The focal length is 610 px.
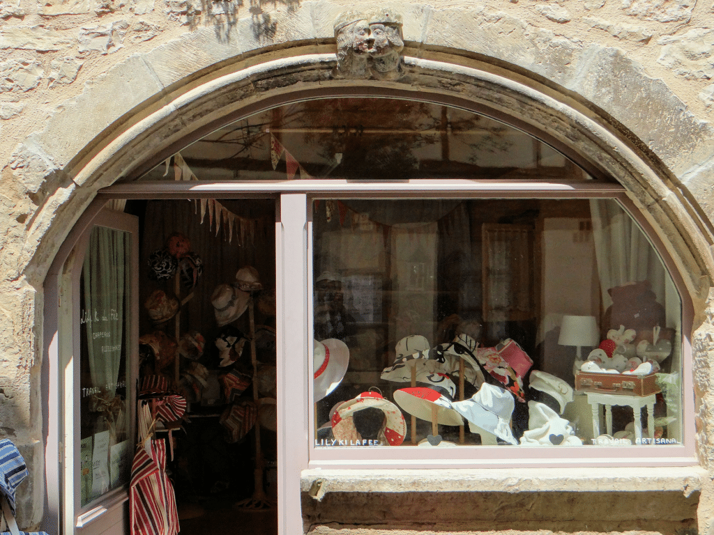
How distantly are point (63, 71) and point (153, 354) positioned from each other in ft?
8.46

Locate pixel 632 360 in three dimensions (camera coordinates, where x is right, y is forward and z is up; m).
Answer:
(1.57, 3.45, -0.53)

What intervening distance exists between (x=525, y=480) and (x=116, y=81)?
2857 mm

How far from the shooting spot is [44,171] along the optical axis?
9.50ft

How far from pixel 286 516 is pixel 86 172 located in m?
2.03

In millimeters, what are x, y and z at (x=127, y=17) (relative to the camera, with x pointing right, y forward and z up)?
(-1132, 2982, 1236)

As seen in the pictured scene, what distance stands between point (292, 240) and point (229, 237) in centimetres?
284

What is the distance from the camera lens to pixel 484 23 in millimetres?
2945

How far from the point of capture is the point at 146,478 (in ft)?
13.0

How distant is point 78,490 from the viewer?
10.8 ft

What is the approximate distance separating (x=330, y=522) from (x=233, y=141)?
210cm

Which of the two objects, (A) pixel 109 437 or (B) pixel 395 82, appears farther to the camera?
(A) pixel 109 437

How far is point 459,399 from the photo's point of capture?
11.5 ft

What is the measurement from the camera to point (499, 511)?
3.17m

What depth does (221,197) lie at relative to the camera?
330cm

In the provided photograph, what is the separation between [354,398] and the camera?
343 centimetres

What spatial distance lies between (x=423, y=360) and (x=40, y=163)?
7.40 ft

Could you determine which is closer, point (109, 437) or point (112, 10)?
point (112, 10)

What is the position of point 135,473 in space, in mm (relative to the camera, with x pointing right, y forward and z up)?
(-1448, 3957, -1347)

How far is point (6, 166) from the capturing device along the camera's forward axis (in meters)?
2.91
